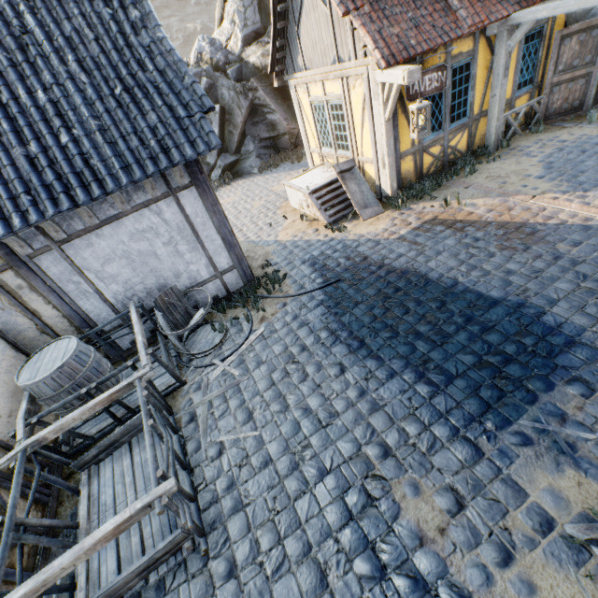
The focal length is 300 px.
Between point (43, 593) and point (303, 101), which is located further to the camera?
point (303, 101)

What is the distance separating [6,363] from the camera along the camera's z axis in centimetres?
461

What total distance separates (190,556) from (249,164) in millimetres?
13695

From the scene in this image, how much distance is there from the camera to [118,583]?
2891 mm

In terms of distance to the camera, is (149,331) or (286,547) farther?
(149,331)

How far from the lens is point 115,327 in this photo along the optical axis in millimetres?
5715

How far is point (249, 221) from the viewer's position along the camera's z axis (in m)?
9.55

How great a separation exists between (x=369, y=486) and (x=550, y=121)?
36.4ft

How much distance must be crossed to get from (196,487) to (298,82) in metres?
9.92

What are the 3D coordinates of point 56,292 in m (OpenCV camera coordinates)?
(-4.05, -0.10, 5.00)

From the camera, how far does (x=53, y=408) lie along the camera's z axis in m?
4.01

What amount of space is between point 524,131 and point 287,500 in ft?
37.3

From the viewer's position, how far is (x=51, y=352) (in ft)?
15.4

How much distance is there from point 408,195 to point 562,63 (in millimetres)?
5472

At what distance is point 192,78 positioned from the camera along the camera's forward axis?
14.0ft

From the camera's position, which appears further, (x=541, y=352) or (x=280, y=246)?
(x=280, y=246)

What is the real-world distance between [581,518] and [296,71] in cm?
1057

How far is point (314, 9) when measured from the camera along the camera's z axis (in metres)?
6.75

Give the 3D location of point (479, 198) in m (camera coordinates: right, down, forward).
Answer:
(4.13, -2.30, 6.84)

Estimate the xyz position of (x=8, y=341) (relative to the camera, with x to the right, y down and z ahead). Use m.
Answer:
(-4.75, 0.70, 4.90)

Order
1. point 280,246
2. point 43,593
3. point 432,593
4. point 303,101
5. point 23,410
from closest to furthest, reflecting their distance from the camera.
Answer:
point 432,593 → point 43,593 → point 23,410 → point 280,246 → point 303,101

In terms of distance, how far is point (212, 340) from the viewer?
5707mm

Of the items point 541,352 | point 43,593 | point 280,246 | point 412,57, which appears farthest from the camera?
point 280,246
